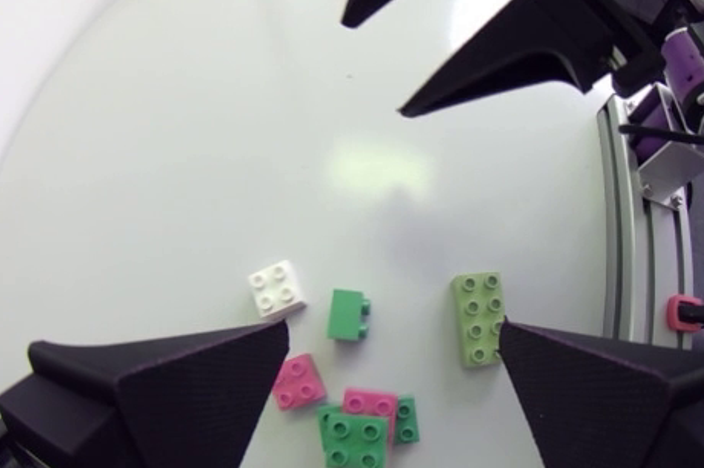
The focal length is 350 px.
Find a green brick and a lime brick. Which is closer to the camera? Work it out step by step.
Green brick: at (358, 438), depth ≈ 15.8 cm
Lime brick: at (479, 317), depth ≈ 22.3 cm
Comparison: 15.8 < 22.3
Closer to the camera: green brick
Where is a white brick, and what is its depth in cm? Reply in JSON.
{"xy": [276, 288], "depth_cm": 22.6}
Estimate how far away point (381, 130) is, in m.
0.29
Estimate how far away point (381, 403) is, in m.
0.18
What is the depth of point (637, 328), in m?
0.20
